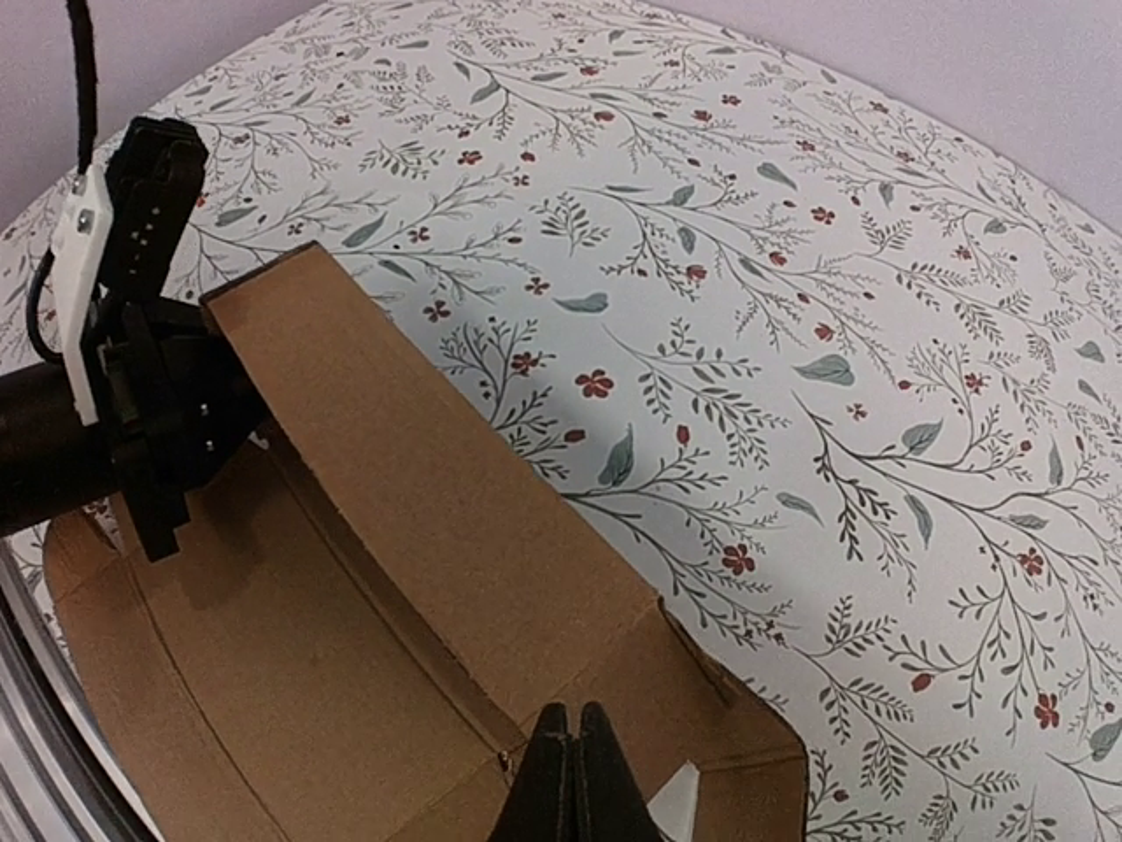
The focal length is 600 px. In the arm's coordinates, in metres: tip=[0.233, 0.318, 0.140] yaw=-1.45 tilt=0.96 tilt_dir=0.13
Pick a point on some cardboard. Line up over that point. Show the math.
Cardboard: pixel (337, 670)
Going straight down, the gripper lands at: (574, 731)
Error right in the picture ≈ -0.091 m
Error up in the picture ≈ 0.019 m
Picture right, in the arm's axes = (cos(yaw), sin(yaw)) = (cos(-1.45), sin(-1.45)) = (0.121, -0.993)
Picture up, in the arm's axes = (-sin(yaw), cos(yaw)) = (0.993, 0.121)
Move = error right · picture right + error up · picture up = -0.091 · (0.121, -0.993) + 0.019 · (0.993, 0.121) = (0.008, 0.093) m
New position = tip + move = (0.233, 0.318) + (0.008, 0.093) = (0.241, 0.411) m
Length of the move = √(0.008² + 0.093²) = 0.093 m
Already lined up (within 0.02 m)? 0.093 ≥ 0.02, so no
